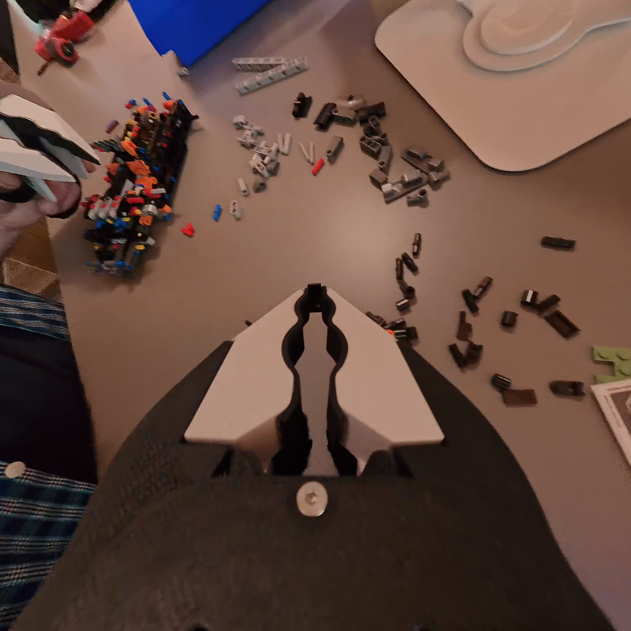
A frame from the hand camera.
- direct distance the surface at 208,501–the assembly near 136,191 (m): 0.33
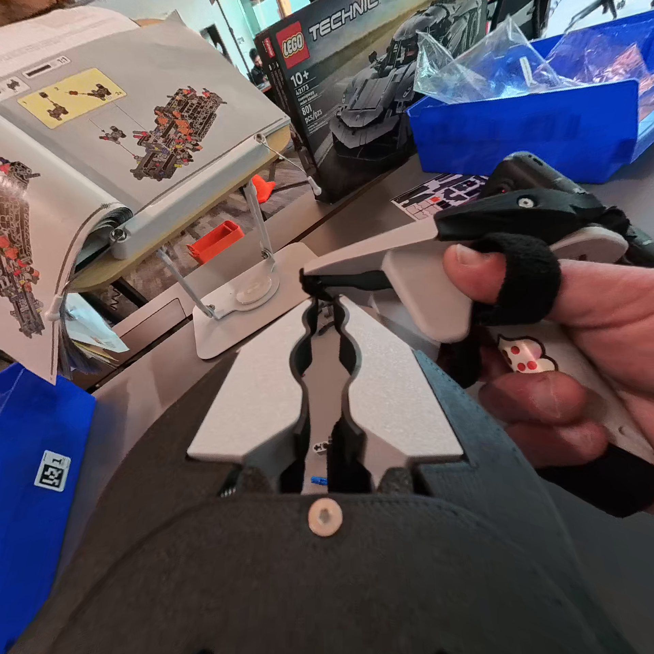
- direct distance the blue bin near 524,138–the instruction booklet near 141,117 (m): 0.45
